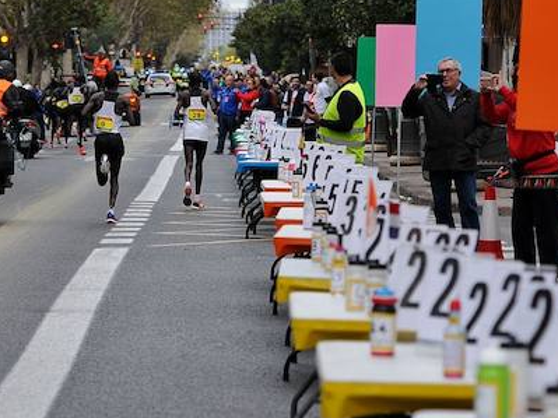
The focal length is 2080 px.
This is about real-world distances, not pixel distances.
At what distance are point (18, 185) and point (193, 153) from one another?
6914 millimetres

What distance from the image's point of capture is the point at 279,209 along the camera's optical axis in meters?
19.0

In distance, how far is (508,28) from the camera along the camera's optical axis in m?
27.1

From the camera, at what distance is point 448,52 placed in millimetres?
24811

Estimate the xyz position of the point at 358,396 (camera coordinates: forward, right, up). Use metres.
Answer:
(6.67, 0.25, -0.60)

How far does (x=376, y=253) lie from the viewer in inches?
359

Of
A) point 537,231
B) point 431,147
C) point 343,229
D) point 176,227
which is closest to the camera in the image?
point 343,229

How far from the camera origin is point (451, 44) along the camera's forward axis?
24748mm

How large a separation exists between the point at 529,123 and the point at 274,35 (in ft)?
219

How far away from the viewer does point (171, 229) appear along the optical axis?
2333cm

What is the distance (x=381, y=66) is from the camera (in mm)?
27029

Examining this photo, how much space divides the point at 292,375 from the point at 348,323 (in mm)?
3141

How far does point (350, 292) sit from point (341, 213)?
223 centimetres

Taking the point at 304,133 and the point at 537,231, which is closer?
the point at 537,231

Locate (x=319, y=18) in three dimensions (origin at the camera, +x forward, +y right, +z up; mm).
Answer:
(54144, 1058, 4956)

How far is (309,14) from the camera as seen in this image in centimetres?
5626

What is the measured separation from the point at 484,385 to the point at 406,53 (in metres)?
21.7

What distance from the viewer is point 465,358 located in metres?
6.91

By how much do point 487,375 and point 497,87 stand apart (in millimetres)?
12563

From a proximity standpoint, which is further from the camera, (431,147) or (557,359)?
(431,147)

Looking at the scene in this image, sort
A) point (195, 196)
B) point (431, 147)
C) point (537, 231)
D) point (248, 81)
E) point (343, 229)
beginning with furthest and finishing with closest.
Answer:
point (248, 81)
point (195, 196)
point (431, 147)
point (537, 231)
point (343, 229)

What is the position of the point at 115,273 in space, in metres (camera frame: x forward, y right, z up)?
(17.86, -1.41, -0.55)

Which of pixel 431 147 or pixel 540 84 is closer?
pixel 540 84
